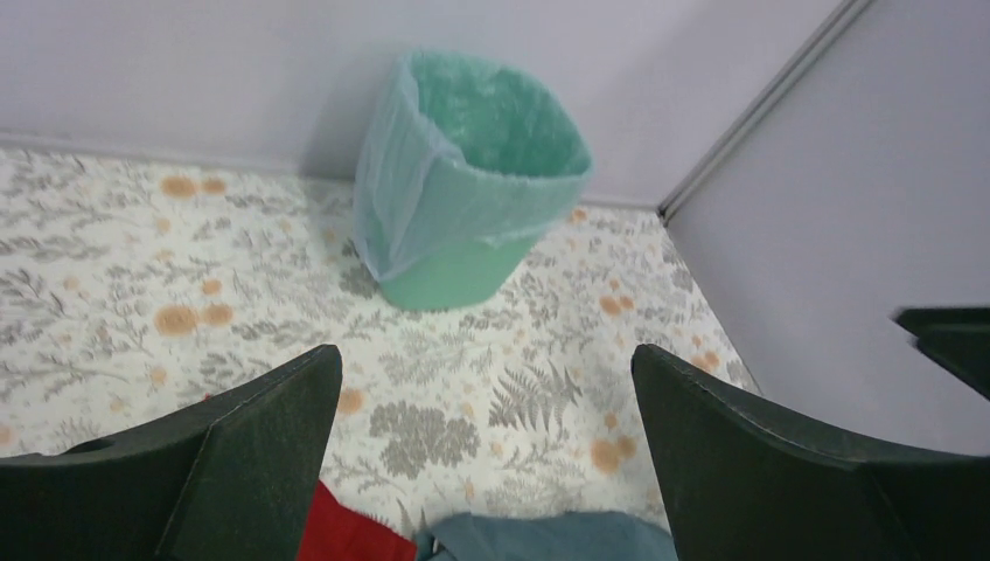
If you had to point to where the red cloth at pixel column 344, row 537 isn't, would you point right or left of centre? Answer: right
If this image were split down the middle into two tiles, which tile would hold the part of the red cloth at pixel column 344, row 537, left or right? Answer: left
